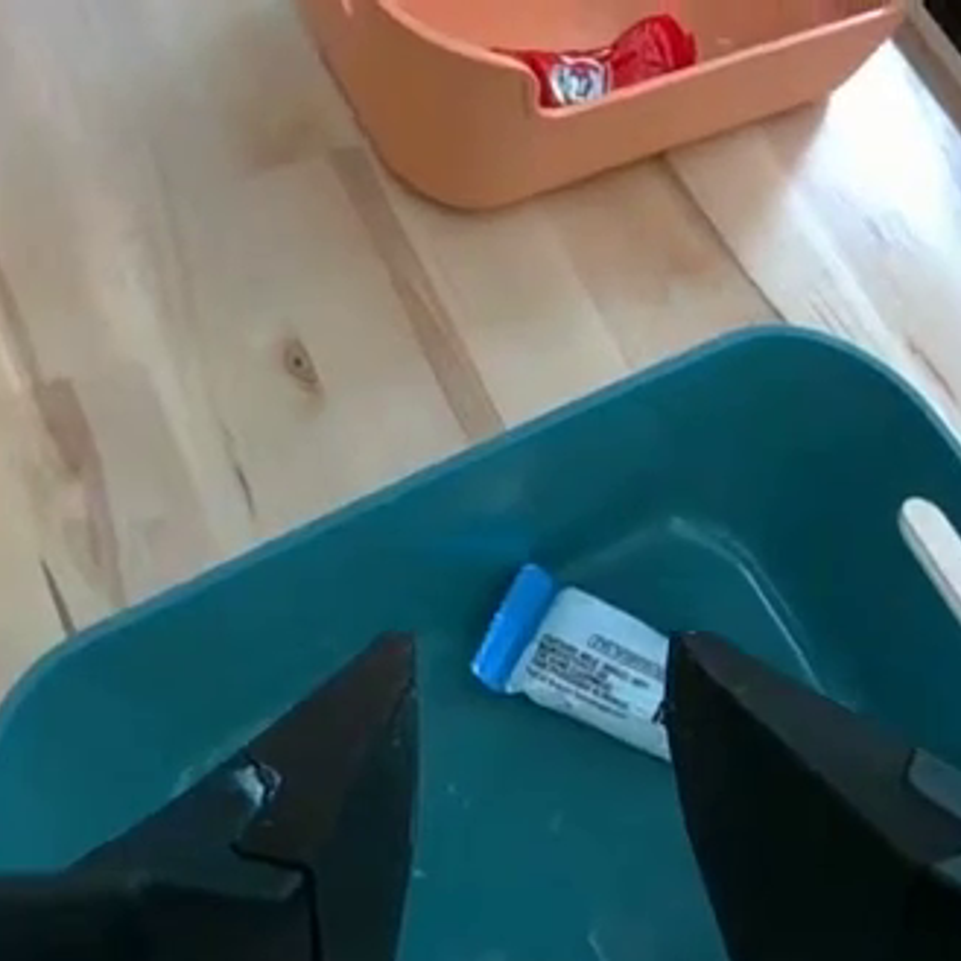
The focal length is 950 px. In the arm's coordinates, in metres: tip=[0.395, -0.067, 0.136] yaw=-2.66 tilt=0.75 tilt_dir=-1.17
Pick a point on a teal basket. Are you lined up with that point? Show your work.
Teal basket: pixel (831, 465)
Where the gripper would land if it went straight down: (479, 803)
Offset right in the picture ≈ 0.080 m
Offset up in the picture ≈ 0.072 m
Picture right, in the arm's axes = (cos(yaw), sin(yaw)) = (cos(-2.66), sin(-2.66)) = (-0.886, -0.463)
Picture up, in the arm's axes = (-sin(yaw), cos(yaw)) = (0.463, -0.886)
Move = offset right * picture right + offset up * picture up = 0.080 * (-0.886, -0.463) + 0.072 * (0.463, -0.886) = (-0.038, -0.101) m
Target = tip + move = (0.395, -0.067) + (-0.038, -0.101) = (0.357, -0.168) m
Length of the move = sqrt((-0.038)^2 + (-0.101)^2) = 0.108 m
Lined up (within 0.02 m)? 0.108 >= 0.02, so no
